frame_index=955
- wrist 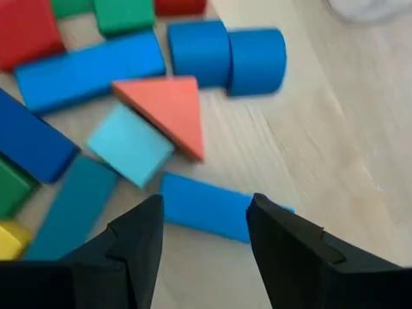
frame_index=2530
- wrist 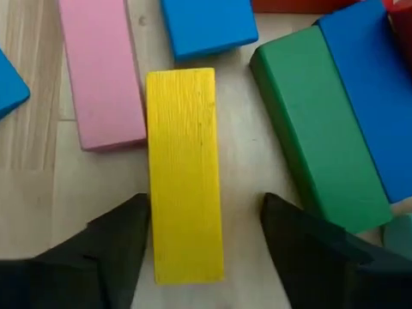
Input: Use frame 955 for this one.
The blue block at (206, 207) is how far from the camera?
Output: Around 0.148 m.
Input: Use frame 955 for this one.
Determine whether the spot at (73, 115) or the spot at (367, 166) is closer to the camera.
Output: The spot at (73, 115).
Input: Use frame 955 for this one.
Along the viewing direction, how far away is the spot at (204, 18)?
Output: Around 0.168 m.
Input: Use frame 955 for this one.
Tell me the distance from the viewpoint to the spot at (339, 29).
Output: Around 0.183 m.
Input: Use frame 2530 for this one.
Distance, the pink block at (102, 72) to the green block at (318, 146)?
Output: Around 0.083 m.
